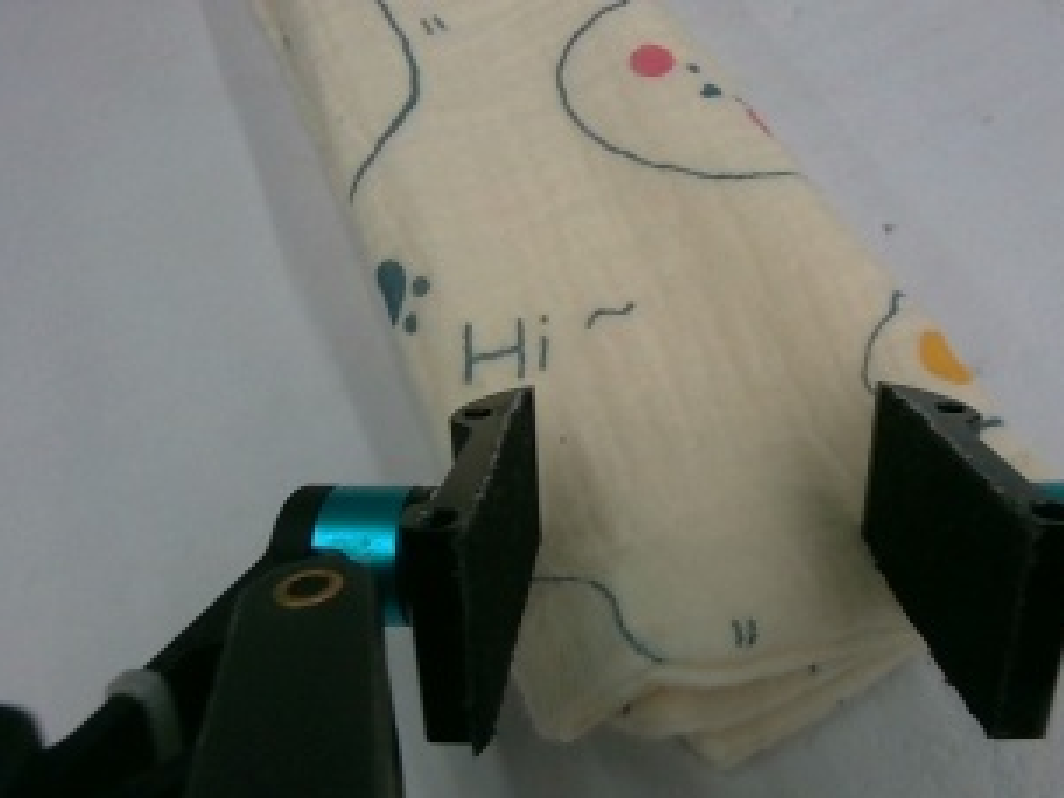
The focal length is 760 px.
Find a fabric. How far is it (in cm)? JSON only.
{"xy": [614, 253], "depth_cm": 12.2}
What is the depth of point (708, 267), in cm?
11.8
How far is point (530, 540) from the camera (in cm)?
9.0
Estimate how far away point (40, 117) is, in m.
0.173
